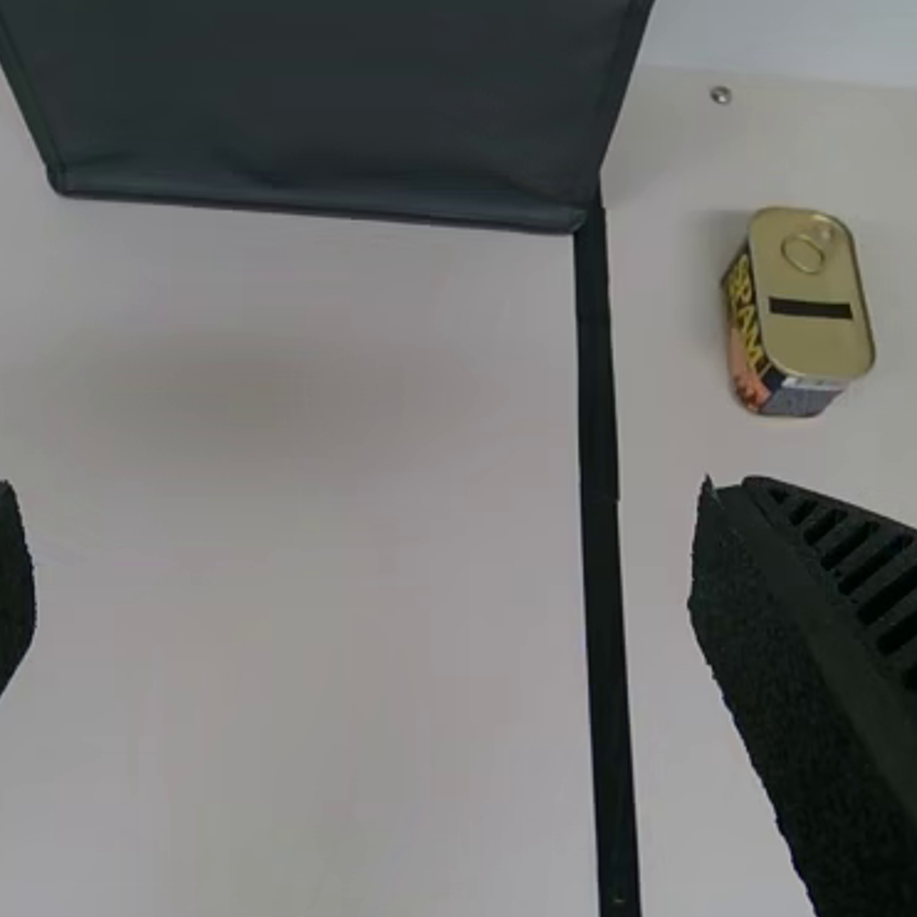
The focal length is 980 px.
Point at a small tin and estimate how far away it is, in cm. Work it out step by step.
Pixel: (802, 342)
Opposite edges: (788, 209), (807, 416)
Size in the image = sqrt((807 - 788)^2 + (416 - 209)^2) = 208 px
Physical size: about 10.7 cm
Depth = focal length * physical size / size in the image = 980 * 10.7 / 208 = 50.4 cm
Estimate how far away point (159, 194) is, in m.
0.518
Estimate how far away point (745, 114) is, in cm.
58.7
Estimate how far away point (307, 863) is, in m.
0.393
